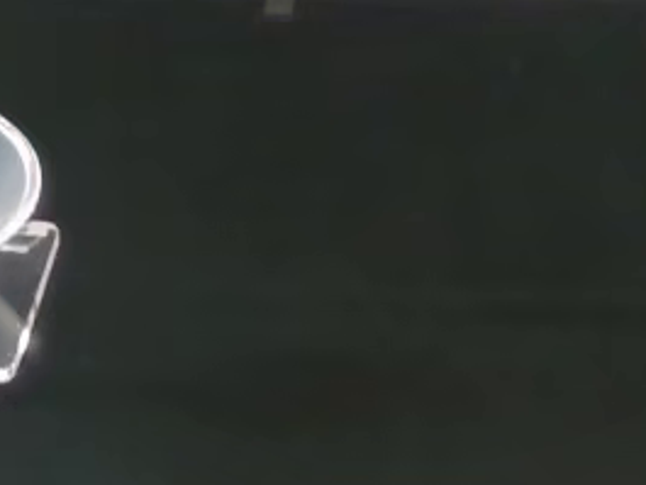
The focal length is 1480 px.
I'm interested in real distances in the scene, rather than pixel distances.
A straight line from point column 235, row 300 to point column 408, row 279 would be 0.088 meters long.
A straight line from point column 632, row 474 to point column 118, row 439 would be 0.226 meters long.
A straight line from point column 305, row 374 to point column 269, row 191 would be 0.153 meters long.
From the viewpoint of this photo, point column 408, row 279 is 0.751 meters away.
